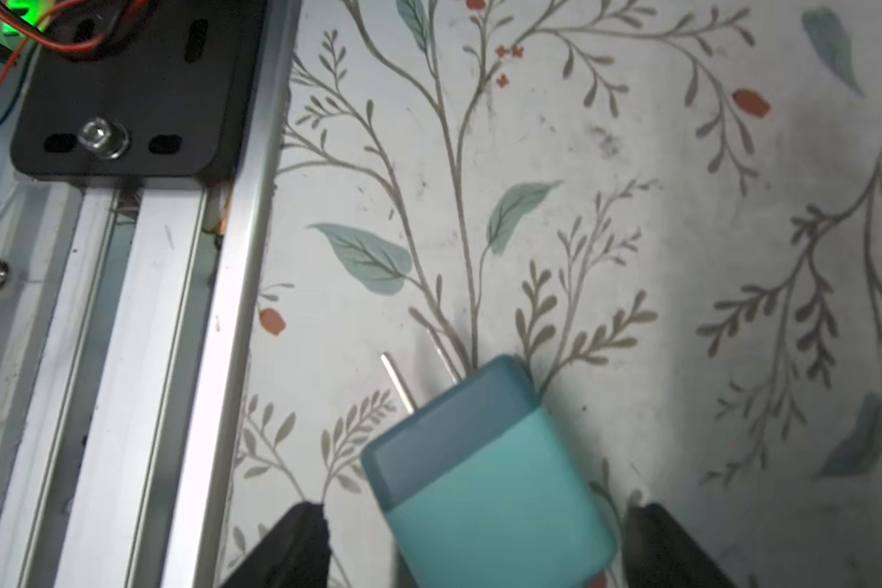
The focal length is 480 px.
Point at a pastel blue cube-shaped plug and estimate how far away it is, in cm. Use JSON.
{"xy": [504, 537], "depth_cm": 9.8}
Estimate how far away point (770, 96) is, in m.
0.15
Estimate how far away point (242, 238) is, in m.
0.15
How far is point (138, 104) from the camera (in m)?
0.15
